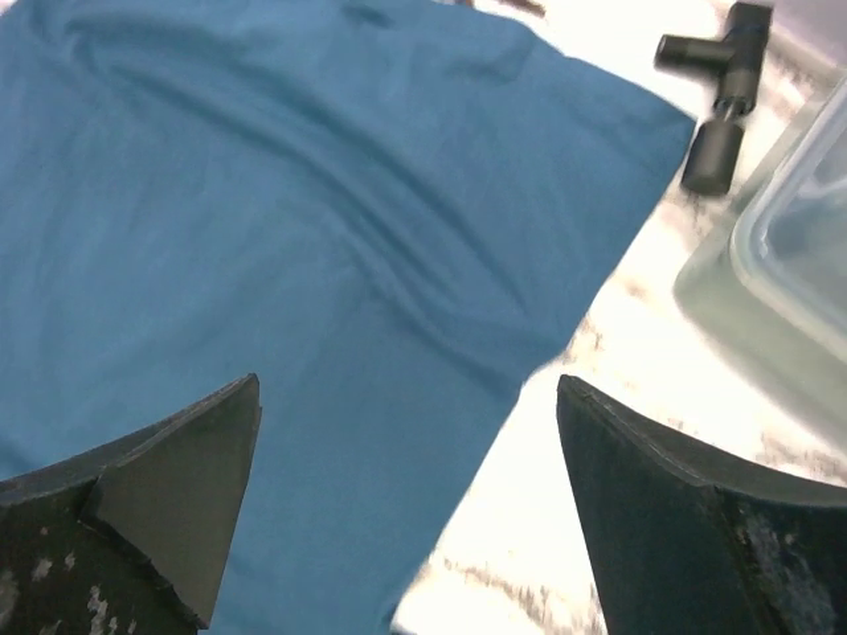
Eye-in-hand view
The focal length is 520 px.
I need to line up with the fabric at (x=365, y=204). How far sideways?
That's 1.3 inches to the left.

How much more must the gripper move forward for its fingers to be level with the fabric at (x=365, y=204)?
That'd be 7.4 inches.

